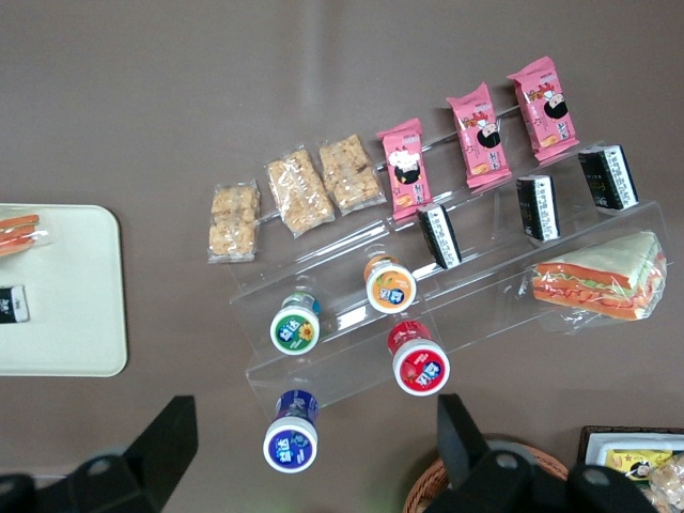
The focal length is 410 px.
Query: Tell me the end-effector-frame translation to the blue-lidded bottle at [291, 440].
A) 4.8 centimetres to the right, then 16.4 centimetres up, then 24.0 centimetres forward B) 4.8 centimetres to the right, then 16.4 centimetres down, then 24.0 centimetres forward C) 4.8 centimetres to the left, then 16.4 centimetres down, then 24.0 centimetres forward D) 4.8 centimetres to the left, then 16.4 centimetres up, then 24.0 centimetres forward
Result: C
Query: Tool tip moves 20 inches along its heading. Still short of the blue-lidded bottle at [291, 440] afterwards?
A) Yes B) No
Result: B
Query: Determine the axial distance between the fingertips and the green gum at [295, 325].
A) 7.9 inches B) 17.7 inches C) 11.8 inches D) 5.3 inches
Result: C
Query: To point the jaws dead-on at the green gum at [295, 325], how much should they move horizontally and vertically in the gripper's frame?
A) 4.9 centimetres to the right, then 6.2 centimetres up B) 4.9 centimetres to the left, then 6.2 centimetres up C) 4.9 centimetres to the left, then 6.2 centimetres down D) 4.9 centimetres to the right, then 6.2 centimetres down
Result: C
